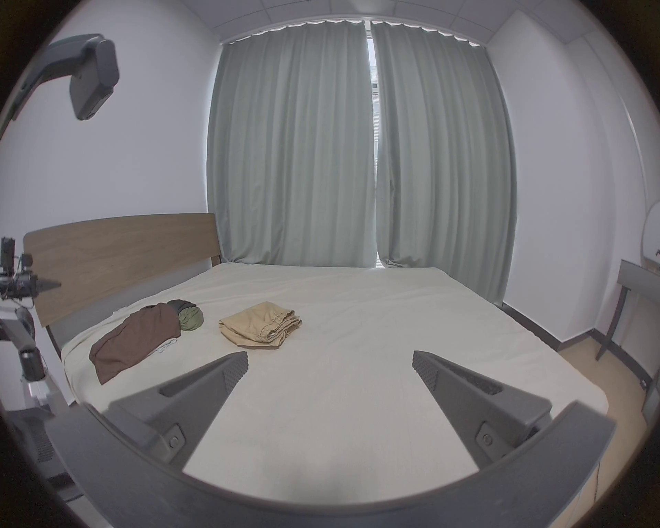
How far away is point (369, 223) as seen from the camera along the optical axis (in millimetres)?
1373

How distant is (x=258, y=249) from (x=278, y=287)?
2.183 feet

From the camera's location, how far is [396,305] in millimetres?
789

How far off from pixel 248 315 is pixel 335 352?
34.8cm

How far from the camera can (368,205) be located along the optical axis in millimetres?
1330

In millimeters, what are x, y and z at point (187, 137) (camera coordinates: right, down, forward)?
(-1203, -1080, 1051)

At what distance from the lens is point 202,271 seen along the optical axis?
1.34 m

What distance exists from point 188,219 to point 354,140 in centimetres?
144.9

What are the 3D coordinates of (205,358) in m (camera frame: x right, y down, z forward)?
(-0.381, 0.287, 0.439)

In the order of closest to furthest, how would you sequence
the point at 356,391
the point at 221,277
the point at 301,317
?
the point at 356,391 < the point at 301,317 < the point at 221,277

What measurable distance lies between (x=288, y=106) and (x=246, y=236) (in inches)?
47.26

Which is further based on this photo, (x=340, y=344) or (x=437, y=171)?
(x=437, y=171)

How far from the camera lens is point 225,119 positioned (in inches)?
47.70

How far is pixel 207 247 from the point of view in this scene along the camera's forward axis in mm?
1363

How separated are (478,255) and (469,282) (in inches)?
10.04

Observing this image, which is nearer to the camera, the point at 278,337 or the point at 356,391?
the point at 356,391

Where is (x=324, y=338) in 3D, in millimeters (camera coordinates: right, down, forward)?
(-14, 244, 566)

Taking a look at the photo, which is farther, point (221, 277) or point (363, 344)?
point (221, 277)

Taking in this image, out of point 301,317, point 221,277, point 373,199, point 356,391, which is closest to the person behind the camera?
point 356,391

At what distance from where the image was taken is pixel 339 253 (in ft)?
4.85

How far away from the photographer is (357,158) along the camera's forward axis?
1252mm

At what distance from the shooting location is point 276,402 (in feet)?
1.08

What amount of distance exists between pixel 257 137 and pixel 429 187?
148.7 cm
